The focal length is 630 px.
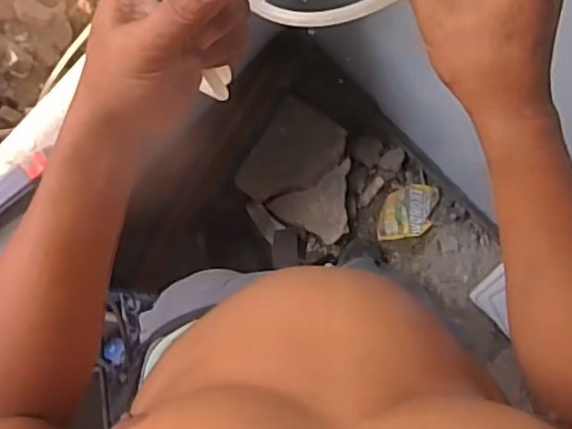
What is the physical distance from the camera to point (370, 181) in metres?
1.361

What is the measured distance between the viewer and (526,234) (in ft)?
1.243

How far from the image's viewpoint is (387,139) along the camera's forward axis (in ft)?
4.553

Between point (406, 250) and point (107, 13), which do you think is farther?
point (406, 250)

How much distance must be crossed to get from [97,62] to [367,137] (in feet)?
3.611

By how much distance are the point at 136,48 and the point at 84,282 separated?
0.158 metres

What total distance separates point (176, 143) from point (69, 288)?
85.7cm

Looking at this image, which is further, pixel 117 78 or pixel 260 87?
pixel 260 87

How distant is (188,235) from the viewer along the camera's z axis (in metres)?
1.296

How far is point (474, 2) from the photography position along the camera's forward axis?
33.7 centimetres

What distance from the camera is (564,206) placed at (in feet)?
1.218

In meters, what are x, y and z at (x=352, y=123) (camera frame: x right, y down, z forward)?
(0.145, -0.197, 1.388)

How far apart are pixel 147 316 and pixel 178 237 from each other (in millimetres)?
656

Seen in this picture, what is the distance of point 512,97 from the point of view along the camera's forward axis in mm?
347

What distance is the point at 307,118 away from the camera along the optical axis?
4.260ft

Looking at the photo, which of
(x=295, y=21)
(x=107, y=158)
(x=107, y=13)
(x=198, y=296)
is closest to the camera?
(x=107, y=13)

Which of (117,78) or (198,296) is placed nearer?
(117,78)

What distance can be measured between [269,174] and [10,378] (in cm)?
94.5

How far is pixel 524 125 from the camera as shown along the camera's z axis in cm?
35.3

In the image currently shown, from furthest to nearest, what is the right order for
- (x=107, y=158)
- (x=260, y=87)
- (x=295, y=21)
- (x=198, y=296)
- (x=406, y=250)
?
1. (x=406, y=250)
2. (x=260, y=87)
3. (x=198, y=296)
4. (x=295, y=21)
5. (x=107, y=158)

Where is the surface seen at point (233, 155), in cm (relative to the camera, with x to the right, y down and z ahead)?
(-10.5, -11.8, 127.2)

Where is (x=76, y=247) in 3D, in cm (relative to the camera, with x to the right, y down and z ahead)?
(-13.0, 2.0, 38.7)

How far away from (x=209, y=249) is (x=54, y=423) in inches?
35.80
